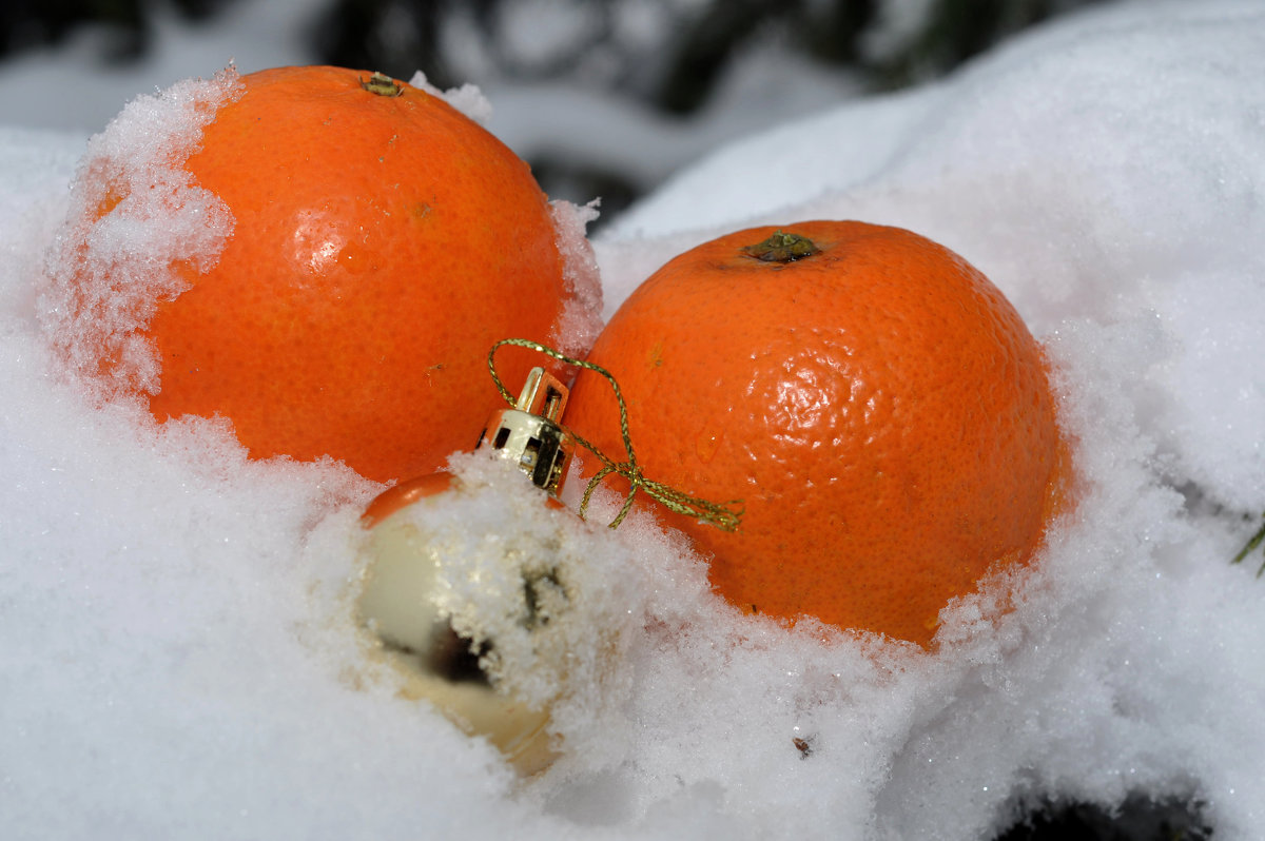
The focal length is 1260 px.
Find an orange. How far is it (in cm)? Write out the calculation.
Location: (356, 272)
Opposite edges: (296, 454), (417, 90)
Apparent size = √((417 − 296)² + (454 − 90)²) = 384 px
True size ≈ 5.3 cm
Depth = focal length × true size ÷ apparent size = 1260 × 5.3 ÷ 384 = 17.4 cm
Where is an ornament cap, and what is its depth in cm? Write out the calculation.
Location: (533, 431)
Opposite edges: (531, 369), (539, 487)
Apparent size = √((539 − 531)² + (487 − 369)²) = 118 px
True size ≈ 1.5 cm
Depth = focal length × true size ÷ apparent size = 1260 × 1.5 ÷ 118 = 16.0 cm
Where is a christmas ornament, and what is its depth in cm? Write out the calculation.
Location: (499, 574)
Opposite edges: (453, 719), (567, 358)
Apparent size = √((567 − 453)² + (719 − 358)²) = 379 px
True size ≈ 4.6 cm
Depth = focal length × true size ÷ apparent size = 1260 × 4.6 ÷ 379 = 15.3 cm
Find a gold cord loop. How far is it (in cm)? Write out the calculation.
Location: (631, 466)
Opposite edges: (498, 341), (735, 529)
Apparent size = √((735 − 498)² + (529 − 341)²) = 303 px
True size ≈ 4.0 cm
Depth = focal length × true size ÷ apparent size = 1260 × 4.0 ÷ 303 = 16.6 cm
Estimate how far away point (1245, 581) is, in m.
0.205
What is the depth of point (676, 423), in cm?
16.9
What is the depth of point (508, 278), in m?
0.181
